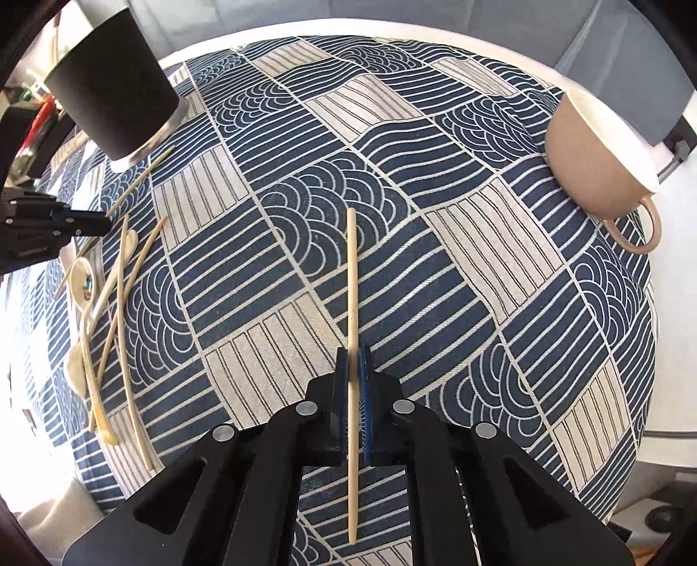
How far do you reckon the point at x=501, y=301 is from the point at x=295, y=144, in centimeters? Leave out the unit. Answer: 17
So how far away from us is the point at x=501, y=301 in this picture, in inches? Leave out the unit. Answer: 5
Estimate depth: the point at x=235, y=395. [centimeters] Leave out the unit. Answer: 13
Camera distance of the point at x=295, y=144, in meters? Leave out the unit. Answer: 0.17
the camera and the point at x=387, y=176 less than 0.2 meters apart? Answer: yes
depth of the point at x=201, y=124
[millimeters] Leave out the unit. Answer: 190
